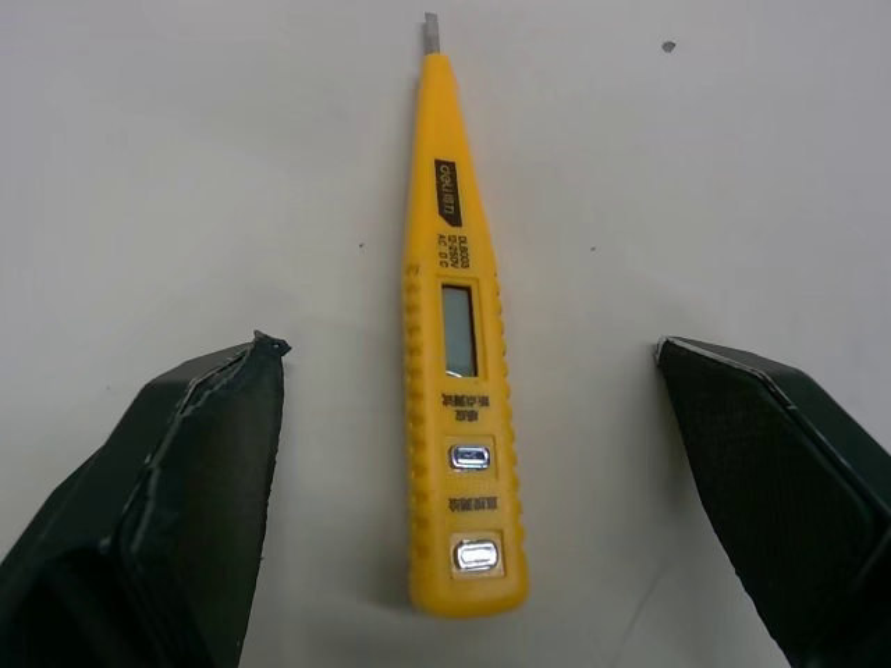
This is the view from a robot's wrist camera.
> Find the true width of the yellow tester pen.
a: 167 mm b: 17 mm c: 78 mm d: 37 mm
b: 17 mm
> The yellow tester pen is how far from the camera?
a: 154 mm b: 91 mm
b: 91 mm
